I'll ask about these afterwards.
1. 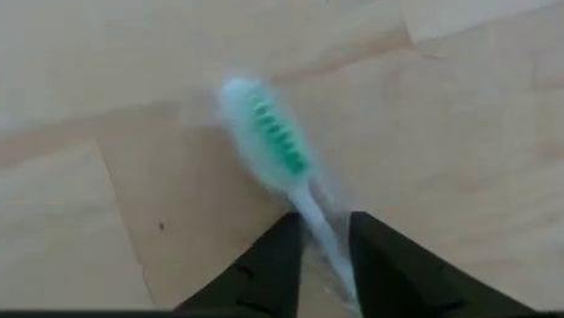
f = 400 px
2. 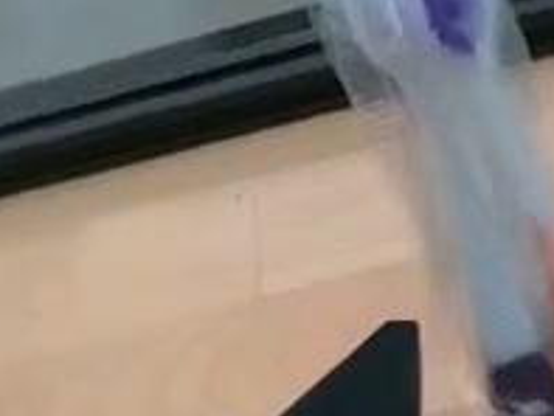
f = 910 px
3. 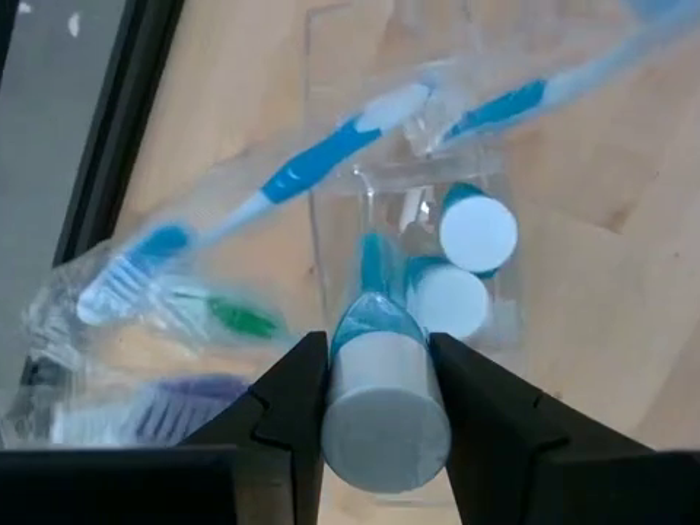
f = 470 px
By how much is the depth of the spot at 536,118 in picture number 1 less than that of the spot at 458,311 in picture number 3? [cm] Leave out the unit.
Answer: 2.6
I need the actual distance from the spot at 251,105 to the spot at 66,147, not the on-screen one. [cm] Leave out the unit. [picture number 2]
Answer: 6.2
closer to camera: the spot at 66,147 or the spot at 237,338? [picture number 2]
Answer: spot at 237,338
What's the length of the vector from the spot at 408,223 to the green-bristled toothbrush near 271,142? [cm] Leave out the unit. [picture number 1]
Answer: 4.3
